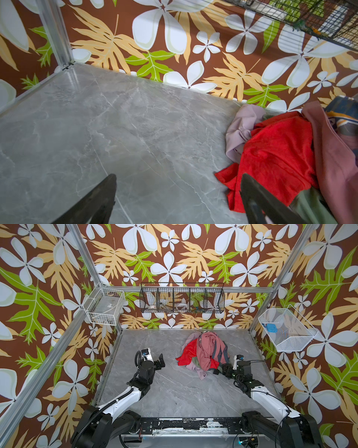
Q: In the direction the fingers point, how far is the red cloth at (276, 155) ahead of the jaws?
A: Still 0.131 m.
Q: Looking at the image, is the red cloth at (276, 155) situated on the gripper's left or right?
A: My answer: right.
